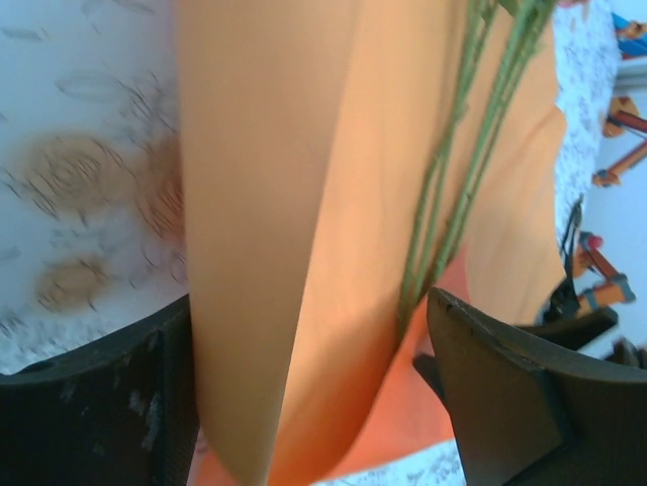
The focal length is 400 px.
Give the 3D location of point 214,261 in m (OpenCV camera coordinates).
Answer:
(-0.033, 0.006, 0.124)

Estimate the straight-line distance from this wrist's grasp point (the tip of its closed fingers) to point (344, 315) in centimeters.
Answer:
10.8

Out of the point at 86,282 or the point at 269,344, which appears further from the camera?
the point at 86,282

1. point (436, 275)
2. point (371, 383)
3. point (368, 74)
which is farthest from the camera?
point (436, 275)

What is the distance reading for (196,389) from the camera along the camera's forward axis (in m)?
0.121

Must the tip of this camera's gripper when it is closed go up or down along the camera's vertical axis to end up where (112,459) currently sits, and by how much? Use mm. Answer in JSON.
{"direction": "down", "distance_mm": 23}

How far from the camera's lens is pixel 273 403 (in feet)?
0.399

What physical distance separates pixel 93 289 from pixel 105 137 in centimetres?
5.6

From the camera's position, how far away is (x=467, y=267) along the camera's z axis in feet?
1.242

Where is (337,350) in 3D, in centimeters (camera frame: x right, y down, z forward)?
(1.1, 6.8, 25.3)

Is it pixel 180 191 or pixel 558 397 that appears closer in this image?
pixel 558 397

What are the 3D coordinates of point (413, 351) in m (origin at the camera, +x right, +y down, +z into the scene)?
(0.071, 0.081, 0.297)

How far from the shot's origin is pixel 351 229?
0.245m

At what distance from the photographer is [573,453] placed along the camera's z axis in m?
0.063

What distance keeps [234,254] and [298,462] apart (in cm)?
16.6

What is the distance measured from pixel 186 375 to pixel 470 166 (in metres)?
0.308

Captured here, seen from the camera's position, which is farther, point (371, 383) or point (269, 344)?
point (371, 383)

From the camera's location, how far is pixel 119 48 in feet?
0.456

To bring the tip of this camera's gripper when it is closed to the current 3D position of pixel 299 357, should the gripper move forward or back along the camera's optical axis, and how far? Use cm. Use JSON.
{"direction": "forward", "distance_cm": 8.2}

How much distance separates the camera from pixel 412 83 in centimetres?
26.6

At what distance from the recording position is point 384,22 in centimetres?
23.6

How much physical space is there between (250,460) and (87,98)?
0.132m

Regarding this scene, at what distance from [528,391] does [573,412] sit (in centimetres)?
1.4

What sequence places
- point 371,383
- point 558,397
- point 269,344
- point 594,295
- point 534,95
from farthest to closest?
1. point 594,295
2. point 534,95
3. point 371,383
4. point 269,344
5. point 558,397

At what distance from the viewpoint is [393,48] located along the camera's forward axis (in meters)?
0.246

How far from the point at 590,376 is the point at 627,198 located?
33.47 inches

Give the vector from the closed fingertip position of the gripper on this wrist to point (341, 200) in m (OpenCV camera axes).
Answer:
(0.011, -0.044, 0.086)
